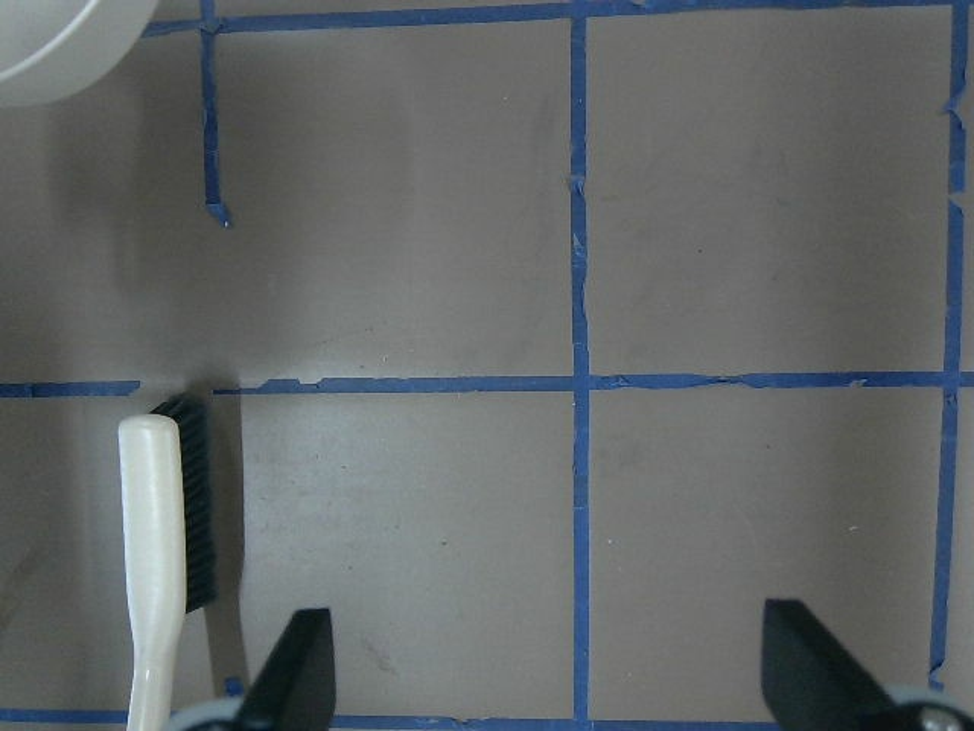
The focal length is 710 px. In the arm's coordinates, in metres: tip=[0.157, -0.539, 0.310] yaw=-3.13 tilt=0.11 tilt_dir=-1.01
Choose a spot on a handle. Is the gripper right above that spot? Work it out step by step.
Handle: pixel (154, 521)
Going straight down, the gripper lands at: (537, 443)
Error right in the image ≈ -0.235 m
Error up in the image ≈ -0.038 m
Image right, in the arm's axes = (cos(yaw), sin(yaw)) = (cos(-3.13), sin(-3.13)) = (-1.000, -0.012)
Image up, in the arm's axes = (-sin(yaw), cos(yaw)) = (0.012, -1.000)
Move = error right * image right + error up * image up = -0.235 * (-1.000, -0.012) + (-0.038) * (0.012, -1.000) = (0.235, 0.041) m
Goal = tip + move = (0.157, -0.539) + (0.235, 0.041) = (0.392, -0.498) m
Length of the move = sqrt(0.235^2 + 0.041^2) = 0.239 m
Lined up (within 0.02 m)? 0.239 >= 0.02, so no
